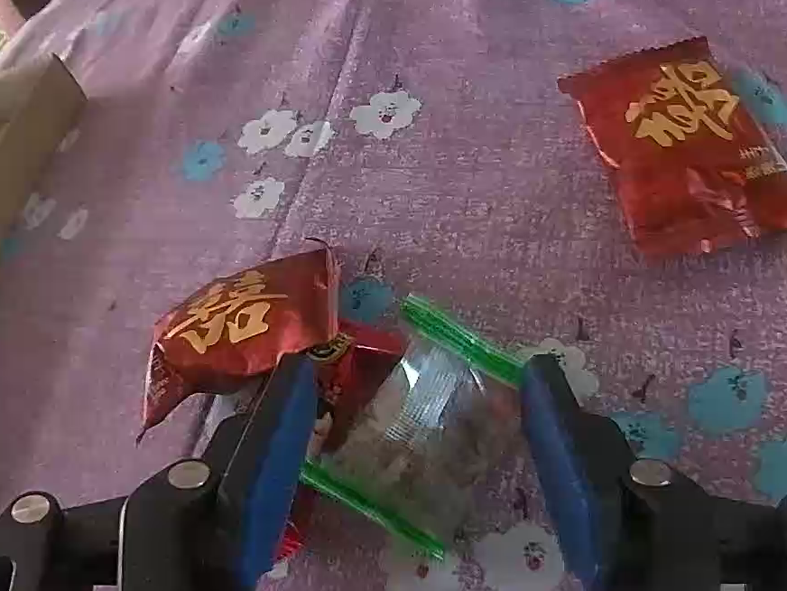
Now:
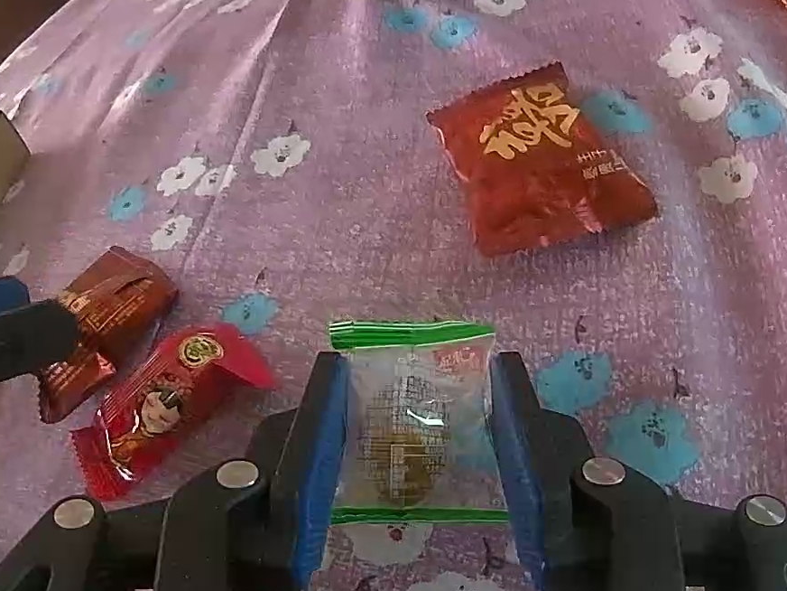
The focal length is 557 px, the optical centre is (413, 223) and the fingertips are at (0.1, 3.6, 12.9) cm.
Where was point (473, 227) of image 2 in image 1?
[627, 221]
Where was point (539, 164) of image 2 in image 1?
[700, 157]
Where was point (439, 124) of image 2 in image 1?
[575, 94]
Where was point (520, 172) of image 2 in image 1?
[679, 163]
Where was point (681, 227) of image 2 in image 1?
out of view
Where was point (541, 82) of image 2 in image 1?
[692, 59]
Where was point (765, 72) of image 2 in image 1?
out of view
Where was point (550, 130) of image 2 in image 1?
[708, 117]
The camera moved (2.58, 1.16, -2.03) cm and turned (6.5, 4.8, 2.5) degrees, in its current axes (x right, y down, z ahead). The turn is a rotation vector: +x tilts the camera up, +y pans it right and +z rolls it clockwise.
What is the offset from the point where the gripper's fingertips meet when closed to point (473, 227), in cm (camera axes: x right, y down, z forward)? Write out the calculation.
Same point in image 1: (627, 221)
Lens distortion: too large to triangulate
Depth ~ 15.3 cm
Right of the camera = (x - centre x) * depth / focal length = (473 - 413) * 15.3 / 557 = 1.6 cm
Down from the camera = (y - centre y) * depth / focal length = (227 - 223) * 15.3 / 557 = 0.1 cm
From the fingertips = (right, down, depth) - fingertips = (1.6, 0.1, 15.3) - (0.1, 3.6, 12.9) = (1.5, -3.5, 2.4) cm
Would closing now pinch that exact spot? no
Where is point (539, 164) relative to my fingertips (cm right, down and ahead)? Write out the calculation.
Same point in image 1: (700, 157)
Lens distortion: too large to triangulate
Depth ~ 15.6 cm
Right of the camera = (x - centre x) * depth / focal length = (539 - 413) * 15.6 / 557 = 3.5 cm
Down from the camera = (y - centre y) * depth / focal length = (164 - 223) * 15.6 / 557 = -1.7 cm
From the fingertips = (right, down, depth) - fingertips = (3.5, -1.7, 15.6) - (0.1, 3.6, 12.9) = (3.4, -5.3, 2.7) cm
Would closing now pinch that exact spot? no
